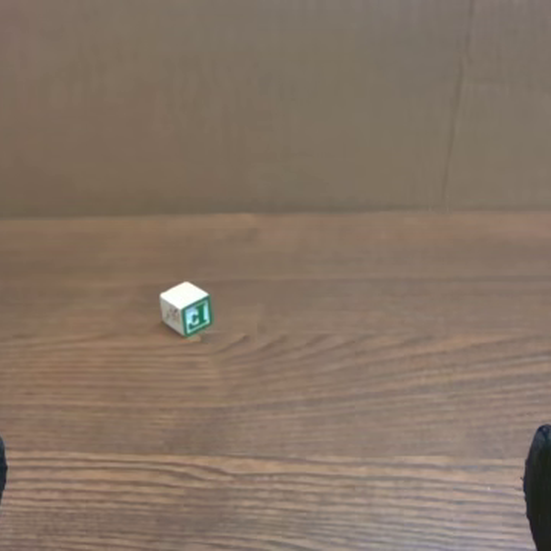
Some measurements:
My fingers vs the block near x=187, y=311: how far apart, left to right in centimeters? Answer: left 5.6 centimetres
what's the forward distance to the block near x=187, y=311 from the fingertips along the gripper's axis
Report lengths in centimeters. Answer: 26.9 centimetres
